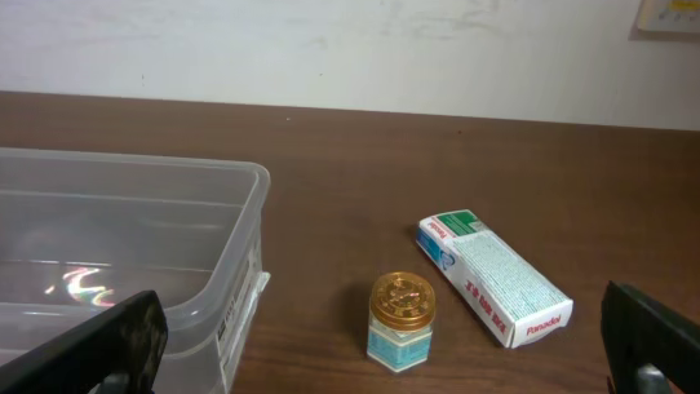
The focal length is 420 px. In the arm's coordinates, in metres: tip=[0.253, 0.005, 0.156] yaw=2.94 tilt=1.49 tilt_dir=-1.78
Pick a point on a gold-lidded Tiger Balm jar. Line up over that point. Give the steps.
Gold-lidded Tiger Balm jar: pixel (402, 299)
Going straight down, the gripper lands: below the image
Gap right in the image ≈ 0.027 m
Gap up in the image ≈ 0.112 m
Image right, in the arm's axes = (cos(yaw), sin(yaw)) = (cos(2.94), sin(2.94)) = (-0.980, 0.200)
Image up, in the arm's axes = (-sin(yaw), cos(yaw)) = (-0.200, -0.980)
Move = gap right × image right + gap up × image up = 0.027 × (-0.980, 0.200) + 0.112 × (-0.200, -0.980) = (-0.049, -0.104) m
New position = tip + move = (0.253, 0.005) + (-0.049, -0.104) = (0.204, -0.099) m
Length of the move = √((-0.049)² + (-0.104)²) = 0.115 m
Already lined up (within 0.02 m)? 0.115 ≥ 0.02, so no
